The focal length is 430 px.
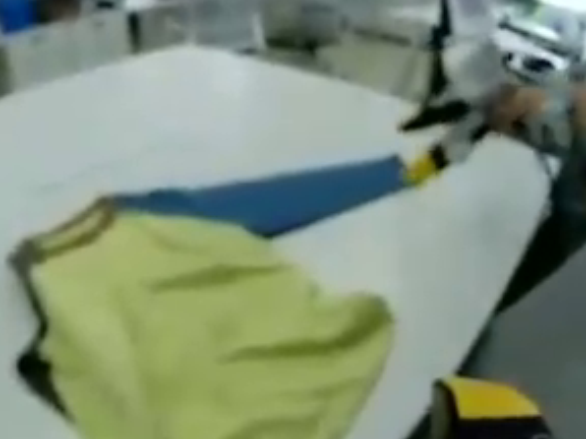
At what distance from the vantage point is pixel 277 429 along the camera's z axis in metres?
0.308

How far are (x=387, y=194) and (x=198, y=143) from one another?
32.7 centimetres

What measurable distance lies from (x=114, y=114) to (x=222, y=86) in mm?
271

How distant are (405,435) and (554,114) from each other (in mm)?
367

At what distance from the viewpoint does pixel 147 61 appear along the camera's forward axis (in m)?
1.163

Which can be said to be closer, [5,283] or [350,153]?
[5,283]

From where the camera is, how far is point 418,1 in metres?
4.147

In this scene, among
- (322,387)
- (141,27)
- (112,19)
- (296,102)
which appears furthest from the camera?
(141,27)

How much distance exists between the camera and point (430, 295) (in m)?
0.449

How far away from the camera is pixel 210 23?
2.464 m

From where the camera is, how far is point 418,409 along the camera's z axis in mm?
335

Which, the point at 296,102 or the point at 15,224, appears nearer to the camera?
the point at 15,224

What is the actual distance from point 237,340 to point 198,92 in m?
0.705

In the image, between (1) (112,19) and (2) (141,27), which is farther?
(2) (141,27)

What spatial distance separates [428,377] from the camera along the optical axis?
0.364 metres

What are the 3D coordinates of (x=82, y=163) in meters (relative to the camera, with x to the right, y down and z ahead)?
(-0.339, -0.091, 0.641)

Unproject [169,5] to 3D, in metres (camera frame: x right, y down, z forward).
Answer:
(-0.741, -1.395, 2.479)

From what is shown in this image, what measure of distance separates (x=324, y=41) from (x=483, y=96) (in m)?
3.278

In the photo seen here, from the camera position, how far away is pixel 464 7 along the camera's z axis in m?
0.908

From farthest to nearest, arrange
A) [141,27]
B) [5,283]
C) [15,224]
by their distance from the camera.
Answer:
[141,27], [15,224], [5,283]

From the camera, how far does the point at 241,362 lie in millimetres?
361

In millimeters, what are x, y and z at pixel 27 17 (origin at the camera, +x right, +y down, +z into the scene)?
(-1478, -1193, 1962)

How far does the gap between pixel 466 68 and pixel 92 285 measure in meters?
0.474
